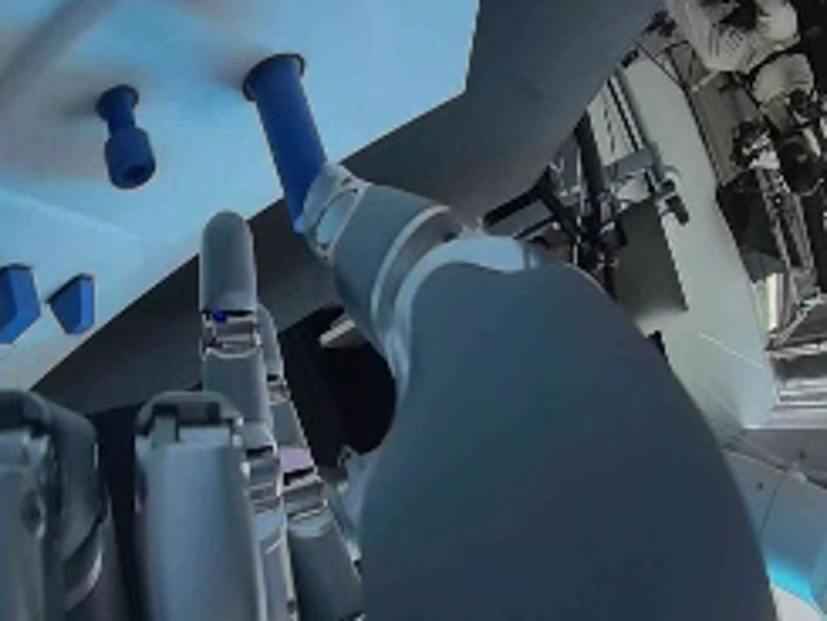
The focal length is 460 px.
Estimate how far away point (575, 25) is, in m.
0.22
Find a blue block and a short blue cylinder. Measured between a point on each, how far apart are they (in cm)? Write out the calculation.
Blue block: at (8, 298), depth ≈ 13.2 cm
Short blue cylinder: at (275, 86), depth ≈ 13.0 cm
Gap in the image plane ≈ 11.5 cm
Depth gap = 13.2 − 13.0 = 0.2 cm
Total distance = √(gap in the image plane² + depth gap²) = √(11.5² + 0.2²) = 11.5 cm
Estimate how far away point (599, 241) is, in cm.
79.2
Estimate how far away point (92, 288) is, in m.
0.18
